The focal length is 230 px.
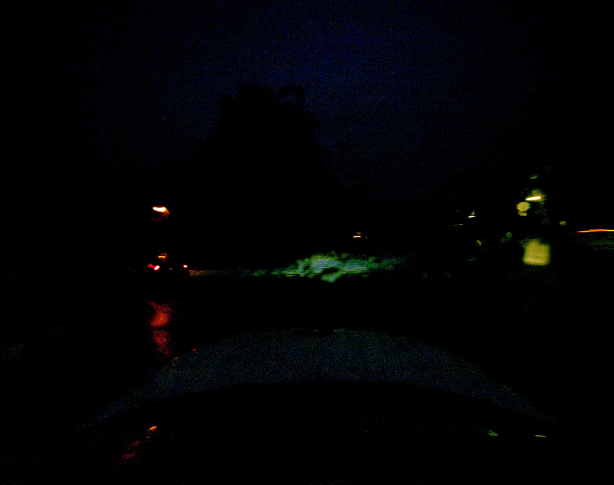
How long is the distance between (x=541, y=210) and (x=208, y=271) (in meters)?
52.7

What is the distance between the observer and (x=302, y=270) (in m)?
12.8

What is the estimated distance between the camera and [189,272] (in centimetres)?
1082

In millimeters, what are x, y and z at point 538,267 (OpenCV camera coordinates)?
(9049, 1055, 9136)

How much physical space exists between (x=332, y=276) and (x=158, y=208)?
2026 cm

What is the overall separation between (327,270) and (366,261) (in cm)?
322

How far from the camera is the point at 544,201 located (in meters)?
39.0

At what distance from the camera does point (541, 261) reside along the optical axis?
35.6 feet

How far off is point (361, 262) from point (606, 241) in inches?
717

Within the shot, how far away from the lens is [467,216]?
34.2 metres

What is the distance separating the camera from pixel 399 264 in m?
13.1

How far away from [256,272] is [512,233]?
2163 inches

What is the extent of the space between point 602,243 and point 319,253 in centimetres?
2034

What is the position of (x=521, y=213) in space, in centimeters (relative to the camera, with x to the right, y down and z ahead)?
(4466, -568, 4876)

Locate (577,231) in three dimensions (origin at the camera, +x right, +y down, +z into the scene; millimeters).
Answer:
(19900, -744, 17145)

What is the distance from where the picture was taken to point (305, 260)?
1626cm

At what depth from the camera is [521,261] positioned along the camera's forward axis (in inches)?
448

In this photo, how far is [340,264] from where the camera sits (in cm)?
1416
